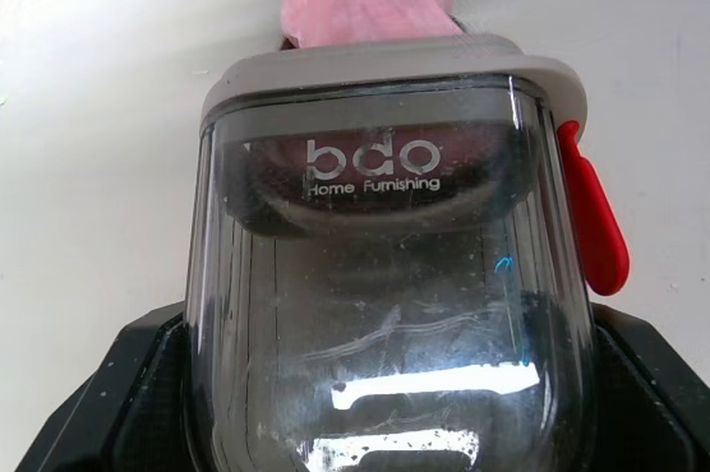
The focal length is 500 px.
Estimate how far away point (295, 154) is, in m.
0.084
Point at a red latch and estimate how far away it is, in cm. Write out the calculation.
Location: (603, 250)
Edges: (571, 121), (614, 293)
Span in pixels = √((614 - 571)² + (293 - 121)²) = 177 px
Physical span ≈ 3.2 cm
Depth = focal length · physical span / span in pixels = 500 · 3.2 / 177 = 9.0 cm
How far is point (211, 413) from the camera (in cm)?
7.5
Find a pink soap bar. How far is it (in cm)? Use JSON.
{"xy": [327, 9], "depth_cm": 13.1}
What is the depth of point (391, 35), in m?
0.121
